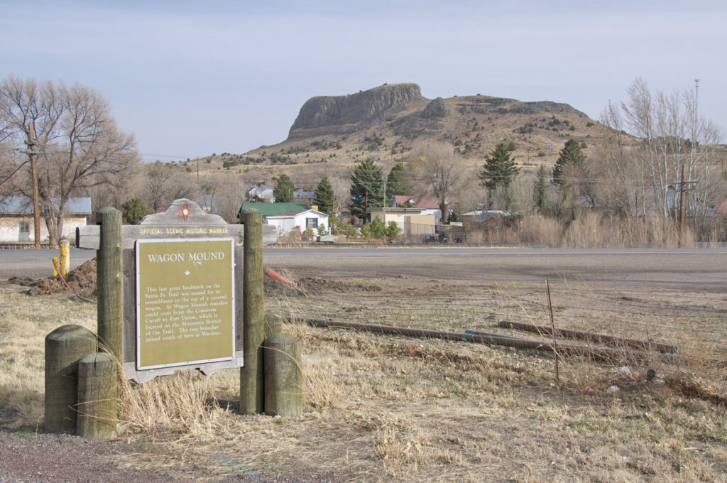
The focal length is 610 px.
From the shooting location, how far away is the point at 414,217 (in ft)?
219

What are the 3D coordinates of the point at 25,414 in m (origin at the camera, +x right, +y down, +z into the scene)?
(-3.07, 1.57, 5.58)

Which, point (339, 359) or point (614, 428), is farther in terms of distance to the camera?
point (339, 359)

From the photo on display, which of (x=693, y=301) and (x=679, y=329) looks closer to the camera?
(x=679, y=329)

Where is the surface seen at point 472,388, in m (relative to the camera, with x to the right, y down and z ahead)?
(1.17, 1.58, 6.61)

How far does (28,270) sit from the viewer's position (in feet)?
81.5

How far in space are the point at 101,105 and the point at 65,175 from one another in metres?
6.63

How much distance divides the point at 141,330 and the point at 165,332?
19 cm

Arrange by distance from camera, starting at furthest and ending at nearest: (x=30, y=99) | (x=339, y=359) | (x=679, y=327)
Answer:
(x=30, y=99) → (x=679, y=327) → (x=339, y=359)

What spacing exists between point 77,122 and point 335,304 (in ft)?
146

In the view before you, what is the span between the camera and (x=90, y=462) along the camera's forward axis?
173 inches

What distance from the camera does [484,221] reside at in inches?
2165

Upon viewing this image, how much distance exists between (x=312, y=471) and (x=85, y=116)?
2083 inches

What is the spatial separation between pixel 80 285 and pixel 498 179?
63.8 metres

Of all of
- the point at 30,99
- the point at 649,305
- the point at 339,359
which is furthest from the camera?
the point at 30,99

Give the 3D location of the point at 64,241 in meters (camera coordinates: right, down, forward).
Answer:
(-9.32, 0.01, 19.14)

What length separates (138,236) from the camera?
16.9 ft

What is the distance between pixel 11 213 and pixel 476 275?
51.6m

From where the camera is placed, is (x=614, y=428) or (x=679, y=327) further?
(x=679, y=327)

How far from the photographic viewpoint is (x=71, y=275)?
17.3m

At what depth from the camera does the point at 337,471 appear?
13.7 ft

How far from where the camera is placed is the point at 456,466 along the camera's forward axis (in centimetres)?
424

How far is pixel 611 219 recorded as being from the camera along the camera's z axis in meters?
48.9
